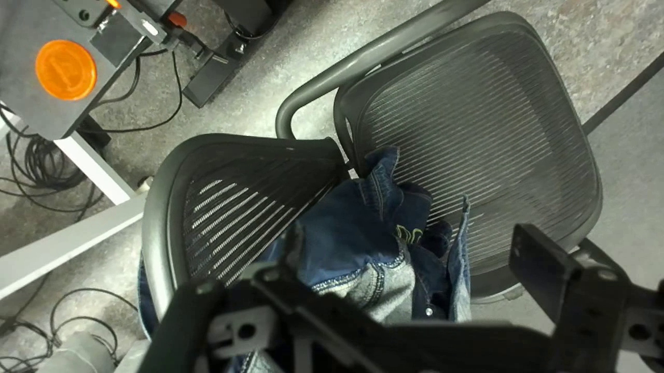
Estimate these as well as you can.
> For the log: distance between the armrest at pixel x=363, y=57 and the seat at pixel x=483, y=129? Reply in plain English.
The distance of the armrest at pixel x=363, y=57 from the seat at pixel x=483, y=129 is about 15.4 in.
> Which is nearer to the camera, would you say: the seat at pixel x=483, y=129 or the armrest at pixel x=363, y=57? Reply in plain English.
Looking at the seat at pixel x=483, y=129 and the armrest at pixel x=363, y=57, the camera sits closer to the armrest.
> What is the distance between the camera and the spot at x=103, y=347? Reply in plain English.
From the viewpoint of this photo, the spot at x=103, y=347 is 51.4 in away.
> What's farther from the viewpoint: the spot at x=465, y=115 or the spot at x=129, y=238? Reply in plain English.
Comparing the spot at x=129, y=238 and the spot at x=465, y=115, the more distant object is the spot at x=129, y=238.
> Estimate how far the spot at x=461, y=340 lies from the spot at x=465, y=115 in the physical scene. Reply in plain English.
The straight-line distance between the spot at x=465, y=115 and the spot at x=461, y=340 is 29.7 in.
